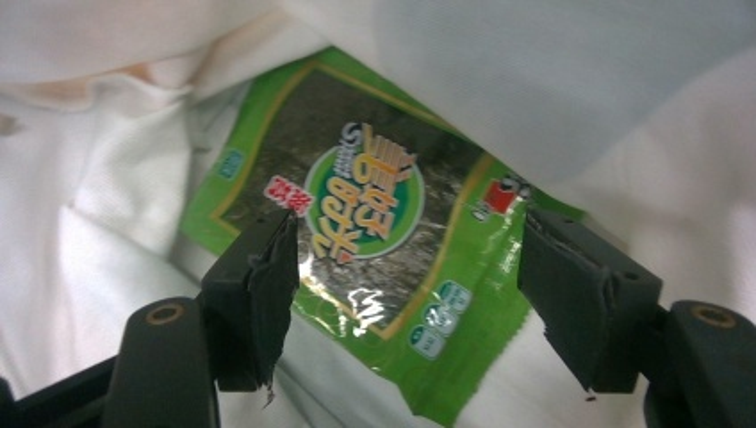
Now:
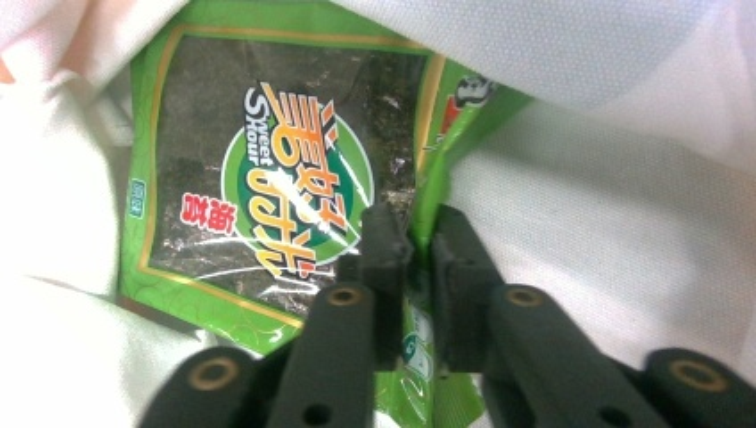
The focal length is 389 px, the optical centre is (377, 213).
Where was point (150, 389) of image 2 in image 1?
hidden
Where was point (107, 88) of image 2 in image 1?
[202, 102]
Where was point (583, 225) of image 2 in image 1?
hidden
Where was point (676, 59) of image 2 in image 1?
[590, 167]
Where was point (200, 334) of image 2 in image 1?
hidden
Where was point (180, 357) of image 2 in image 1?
hidden
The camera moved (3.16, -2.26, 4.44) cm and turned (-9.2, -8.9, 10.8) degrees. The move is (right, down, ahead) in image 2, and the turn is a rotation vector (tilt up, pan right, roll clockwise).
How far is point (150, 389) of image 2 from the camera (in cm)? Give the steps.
Match in image 1: hidden, so can't triangulate
Depth ~ 11.6 cm
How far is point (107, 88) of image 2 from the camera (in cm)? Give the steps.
Match in image 1: (202, 102)
Lens distortion: small
With the camera's turn undone = (202, 102) rotated by (9.2, 8.9, -10.8) degrees = (240, 70)
Parallax in x = 240 - 107 = 133 px
Pixels from centre = 240 - 377 = -137 px
Depth = (focal length * move right - pixels from centre * move ahead) / parallax = (389 * 3.16 - (-137) * 4.44) / 133 = (1229.24 - (-608.28)) / 133 = 1837.52 / 133 = 13.8 cm
